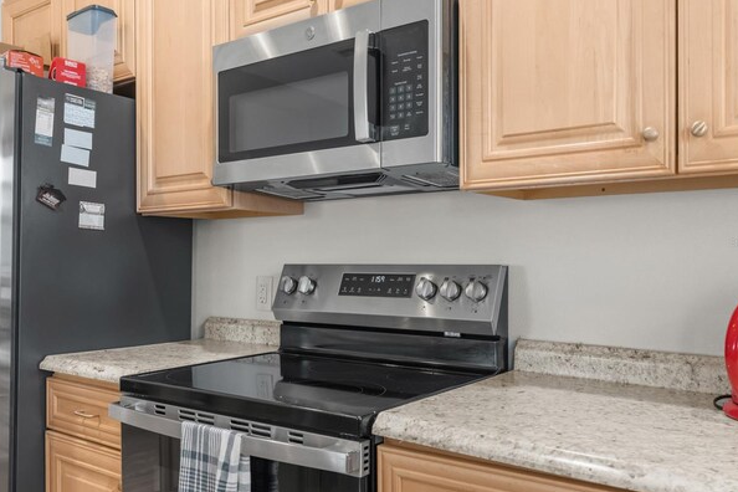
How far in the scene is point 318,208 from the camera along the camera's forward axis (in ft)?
6.78

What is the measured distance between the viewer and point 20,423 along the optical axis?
72.0 inches

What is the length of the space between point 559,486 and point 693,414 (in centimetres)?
36

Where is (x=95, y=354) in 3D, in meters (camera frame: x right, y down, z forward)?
(-0.84, 0.33, 1.92)

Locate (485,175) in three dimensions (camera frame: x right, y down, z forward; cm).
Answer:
(26, -16, 137)

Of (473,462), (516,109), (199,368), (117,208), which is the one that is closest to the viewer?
(473,462)

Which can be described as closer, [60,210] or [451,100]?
[451,100]

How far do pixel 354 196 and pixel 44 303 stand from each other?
98 cm

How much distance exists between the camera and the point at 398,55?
1.46 meters

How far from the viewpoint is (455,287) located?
64.7 inches

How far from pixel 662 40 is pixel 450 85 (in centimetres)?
45

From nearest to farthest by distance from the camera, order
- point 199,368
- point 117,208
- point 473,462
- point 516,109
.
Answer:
1. point 473,462
2. point 516,109
3. point 199,368
4. point 117,208

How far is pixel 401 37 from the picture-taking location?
1.45 metres

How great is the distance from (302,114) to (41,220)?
88 centimetres

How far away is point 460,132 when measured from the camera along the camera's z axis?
142 centimetres

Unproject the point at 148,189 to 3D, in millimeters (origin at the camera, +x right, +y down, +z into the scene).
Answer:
(-733, -188, 2078)

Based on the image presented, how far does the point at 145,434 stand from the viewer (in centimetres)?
156

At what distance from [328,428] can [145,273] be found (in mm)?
1233

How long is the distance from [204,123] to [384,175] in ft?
2.19

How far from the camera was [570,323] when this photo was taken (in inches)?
61.1

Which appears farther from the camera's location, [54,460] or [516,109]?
[54,460]

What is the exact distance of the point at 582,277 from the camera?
1.54 m
